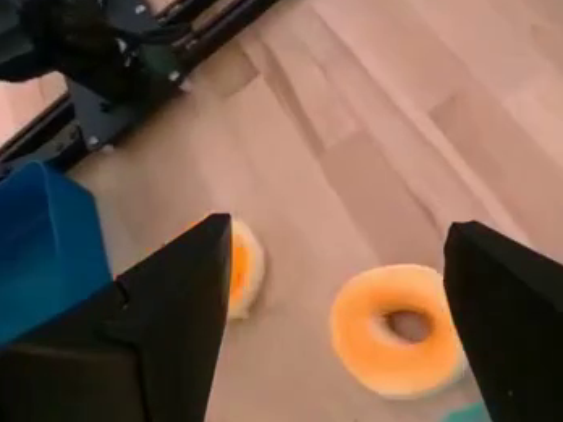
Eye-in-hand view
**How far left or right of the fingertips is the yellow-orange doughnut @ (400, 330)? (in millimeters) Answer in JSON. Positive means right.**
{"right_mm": 63}

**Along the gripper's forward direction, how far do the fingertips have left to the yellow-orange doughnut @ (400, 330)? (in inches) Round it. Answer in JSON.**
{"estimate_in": 8}

